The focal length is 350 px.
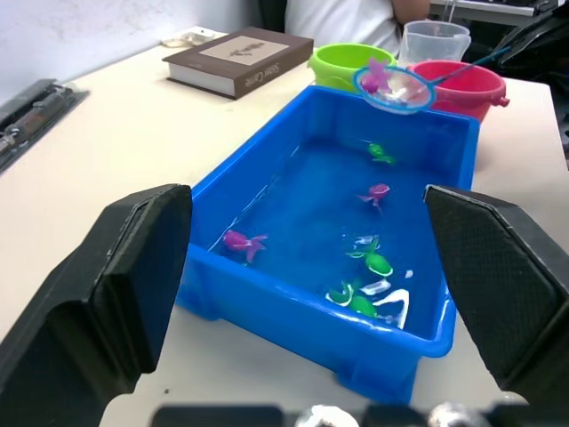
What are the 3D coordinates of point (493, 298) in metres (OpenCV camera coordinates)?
(0.042, 0.017, 0.068)

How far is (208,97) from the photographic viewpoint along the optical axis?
22.41 inches

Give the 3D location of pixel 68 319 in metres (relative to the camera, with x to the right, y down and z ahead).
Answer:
(-0.034, 0.017, 0.055)

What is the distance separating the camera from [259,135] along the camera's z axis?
1.038 ft

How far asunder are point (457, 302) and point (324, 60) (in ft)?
1.491

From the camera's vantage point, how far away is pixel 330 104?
391 mm

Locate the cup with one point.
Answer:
[433, 40]

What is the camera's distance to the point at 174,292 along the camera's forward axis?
0.081 m

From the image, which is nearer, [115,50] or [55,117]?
[55,117]

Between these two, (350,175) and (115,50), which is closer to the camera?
(350,175)

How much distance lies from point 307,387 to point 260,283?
85mm

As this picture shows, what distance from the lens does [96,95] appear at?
1.877ft

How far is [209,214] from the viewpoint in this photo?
27.4 cm

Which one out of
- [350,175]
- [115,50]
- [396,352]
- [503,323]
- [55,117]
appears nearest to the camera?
[503,323]

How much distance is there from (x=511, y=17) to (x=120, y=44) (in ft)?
3.504

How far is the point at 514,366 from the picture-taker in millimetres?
64

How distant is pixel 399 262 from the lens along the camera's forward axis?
11.14 inches
